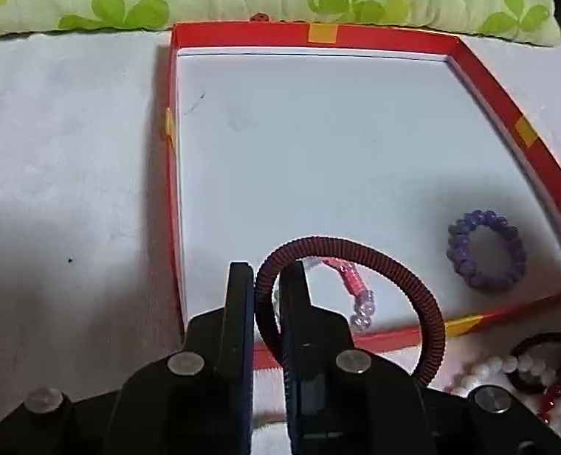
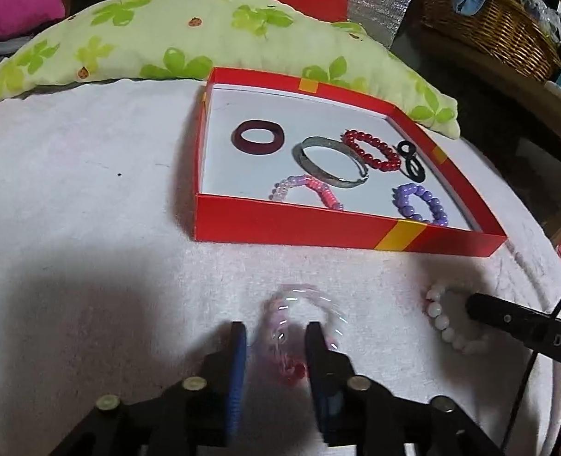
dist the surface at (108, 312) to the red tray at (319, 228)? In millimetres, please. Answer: 117
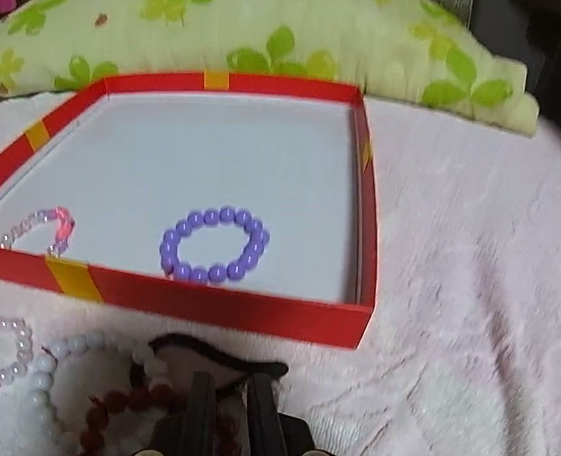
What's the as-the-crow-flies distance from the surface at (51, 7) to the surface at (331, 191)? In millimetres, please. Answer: 480
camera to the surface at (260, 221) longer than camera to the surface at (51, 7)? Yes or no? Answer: No
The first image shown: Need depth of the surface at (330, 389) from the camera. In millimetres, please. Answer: 82
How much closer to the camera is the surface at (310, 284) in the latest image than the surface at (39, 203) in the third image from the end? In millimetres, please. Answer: 41
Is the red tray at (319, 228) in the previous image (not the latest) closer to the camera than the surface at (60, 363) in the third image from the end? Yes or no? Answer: Yes
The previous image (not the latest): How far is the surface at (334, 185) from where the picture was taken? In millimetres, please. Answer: 212
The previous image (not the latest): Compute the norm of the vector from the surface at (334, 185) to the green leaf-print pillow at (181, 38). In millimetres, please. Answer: 310
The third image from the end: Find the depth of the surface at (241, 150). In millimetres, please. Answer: 284
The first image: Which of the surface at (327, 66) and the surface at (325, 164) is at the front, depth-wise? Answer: surface at (325, 164)
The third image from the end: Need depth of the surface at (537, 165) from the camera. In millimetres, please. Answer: 304
